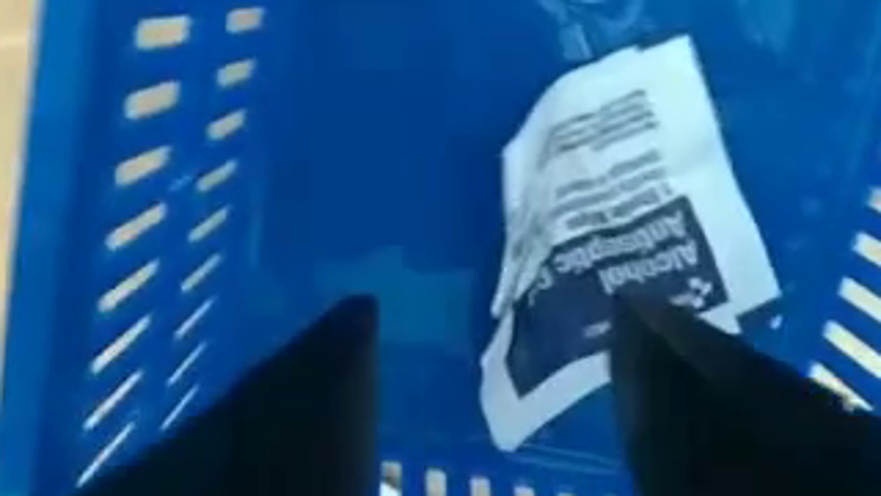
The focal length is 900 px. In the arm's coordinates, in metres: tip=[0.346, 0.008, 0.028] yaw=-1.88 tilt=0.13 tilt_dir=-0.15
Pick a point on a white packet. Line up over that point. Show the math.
White packet: at (631, 221)
Going straight down, the gripper lands at: (477, 254)
Offset right in the image ~ 0.022 m
Offset up in the image ~ 0.006 m
Image right, in the arm's axes = (cos(yaw), sin(yaw)) = (cos(-1.88), sin(-1.88)) = (-0.304, -0.953)
Image up, in the arm's axes = (-sin(yaw), cos(yaw)) = (0.953, -0.304)
Move = offset right * image right + offset up * image up = 0.022 * (-0.304, -0.953) + 0.006 * (0.953, -0.304) = (-0.001, -0.023) m
Target = tip + move = (0.346, 0.008) + (-0.001, -0.023) = (0.345, -0.015) m
Distance to move = sqrt((-0.001)**2 + (-0.023)**2) = 0.023 m
Lined up before moving (within 0.02 m)? 0.023 >= 0.02, so no
